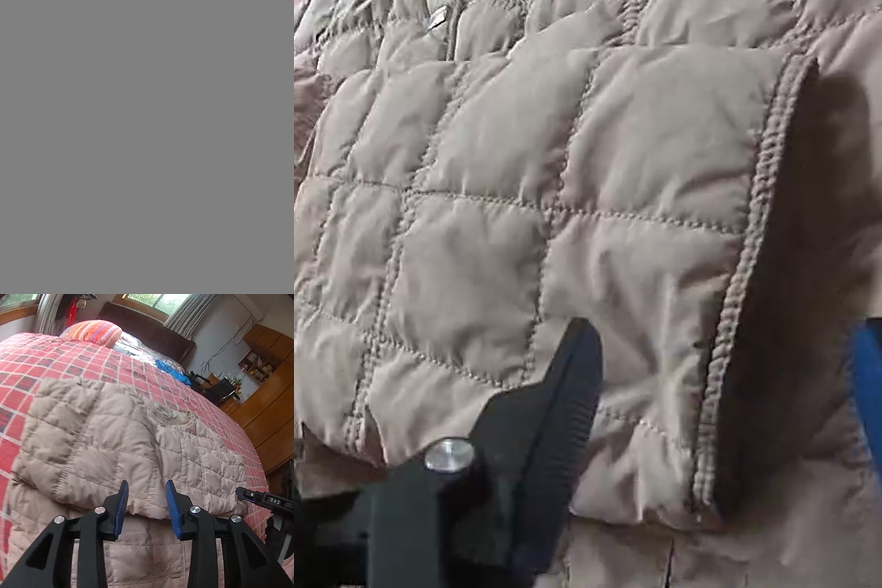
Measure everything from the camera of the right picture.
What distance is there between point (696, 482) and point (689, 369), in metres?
About 0.024 m.
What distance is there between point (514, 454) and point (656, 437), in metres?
About 0.058 m.
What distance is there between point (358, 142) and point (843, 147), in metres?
About 0.167 m.
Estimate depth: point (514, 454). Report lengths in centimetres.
I'd say 8.7 cm.
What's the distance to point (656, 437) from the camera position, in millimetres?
Looks like 138 mm.
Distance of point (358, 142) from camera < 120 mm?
no
